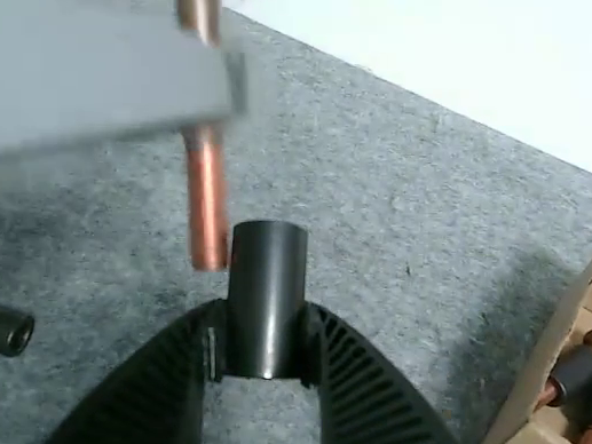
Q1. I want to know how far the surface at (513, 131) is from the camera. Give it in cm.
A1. Depth: 44.2 cm.

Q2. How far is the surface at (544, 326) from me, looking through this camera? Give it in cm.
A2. Around 28.3 cm.

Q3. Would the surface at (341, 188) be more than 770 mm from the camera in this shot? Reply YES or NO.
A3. NO

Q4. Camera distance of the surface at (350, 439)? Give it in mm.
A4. Roughly 84 mm.

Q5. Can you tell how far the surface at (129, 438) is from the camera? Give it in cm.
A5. The depth is 8.1 cm.

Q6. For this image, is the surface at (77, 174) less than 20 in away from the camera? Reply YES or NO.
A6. YES

